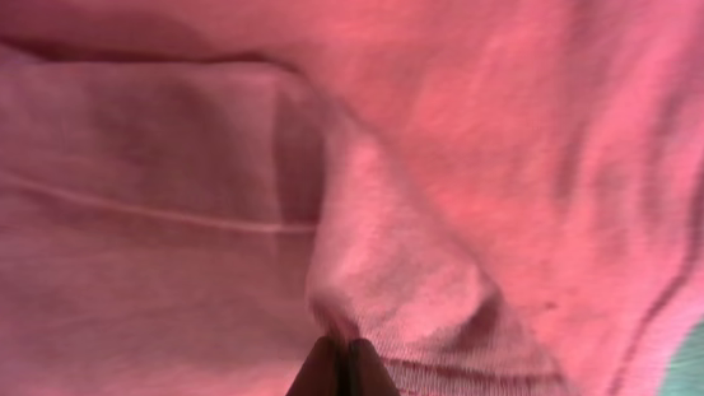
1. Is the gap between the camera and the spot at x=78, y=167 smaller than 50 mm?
nope
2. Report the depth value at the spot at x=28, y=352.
I'd estimate 92 mm.
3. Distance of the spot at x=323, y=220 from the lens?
Roughly 94 mm.
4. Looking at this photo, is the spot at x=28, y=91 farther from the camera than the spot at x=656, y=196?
nope
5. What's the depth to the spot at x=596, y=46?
About 93 mm from the camera.
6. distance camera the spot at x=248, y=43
Depth: 86 mm.
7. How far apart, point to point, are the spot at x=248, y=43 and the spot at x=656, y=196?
Around 102 mm.
